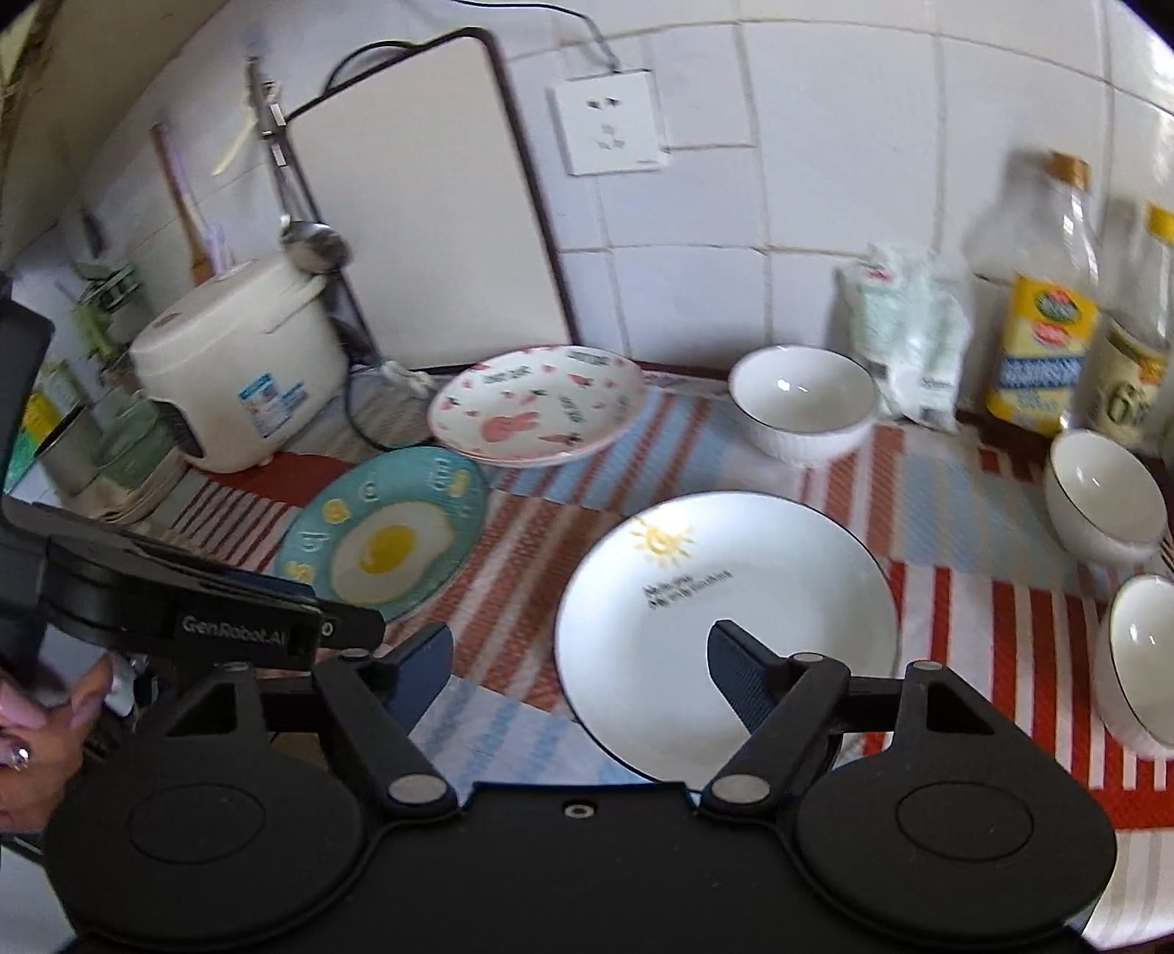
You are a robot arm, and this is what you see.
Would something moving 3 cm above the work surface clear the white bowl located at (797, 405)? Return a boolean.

false

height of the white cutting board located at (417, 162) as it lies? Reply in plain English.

I'd say 34.4 cm.

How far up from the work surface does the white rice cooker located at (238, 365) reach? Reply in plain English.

It's 20.8 cm tall.

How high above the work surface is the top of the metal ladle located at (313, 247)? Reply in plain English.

It reaches 41.0 cm.

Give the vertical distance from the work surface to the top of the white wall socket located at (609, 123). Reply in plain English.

It reaches 28.2 cm.

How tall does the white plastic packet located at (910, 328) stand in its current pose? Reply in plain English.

It stands 13.1 cm high.

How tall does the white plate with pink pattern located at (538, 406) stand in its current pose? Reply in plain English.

It stands 3.8 cm high.

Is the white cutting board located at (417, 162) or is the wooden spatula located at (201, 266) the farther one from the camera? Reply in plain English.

I'd go with the wooden spatula.

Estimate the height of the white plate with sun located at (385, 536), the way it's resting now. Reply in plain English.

It's 2.2 cm tall.

